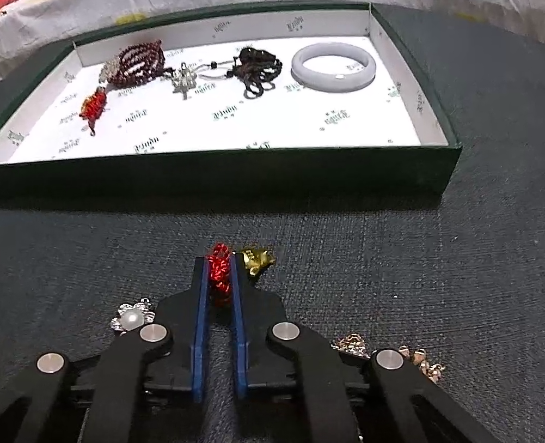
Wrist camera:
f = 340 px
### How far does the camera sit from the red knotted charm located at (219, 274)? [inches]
5.2 inches, roughly.

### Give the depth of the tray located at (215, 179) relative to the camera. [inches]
About 6.4 inches.

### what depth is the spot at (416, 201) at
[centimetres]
Close to 16.8 centimetres.

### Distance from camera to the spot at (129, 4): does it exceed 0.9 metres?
no

